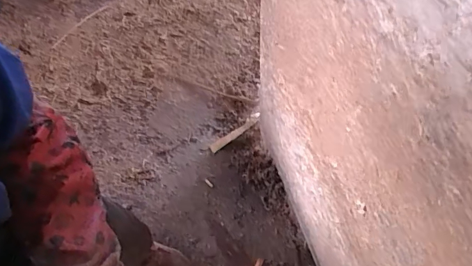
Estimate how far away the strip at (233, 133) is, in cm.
146.1
